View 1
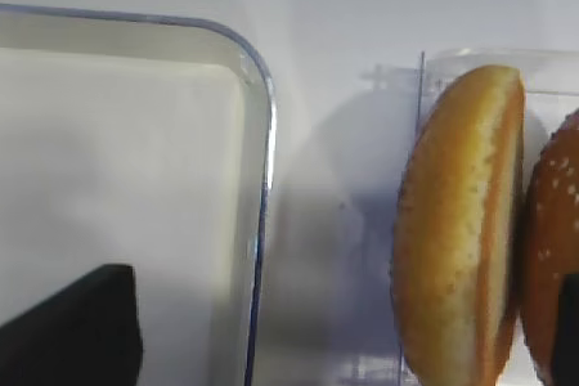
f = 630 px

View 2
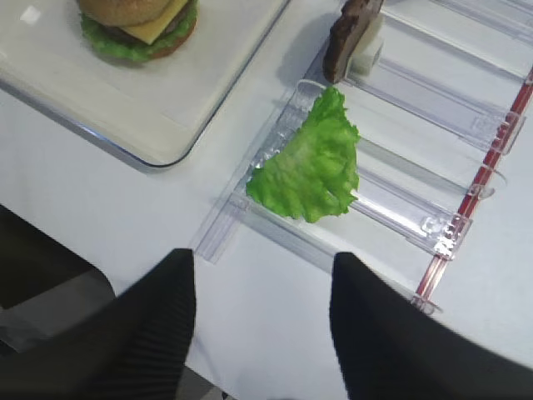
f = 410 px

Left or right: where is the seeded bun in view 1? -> Right.
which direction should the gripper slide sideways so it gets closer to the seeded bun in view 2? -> Left.
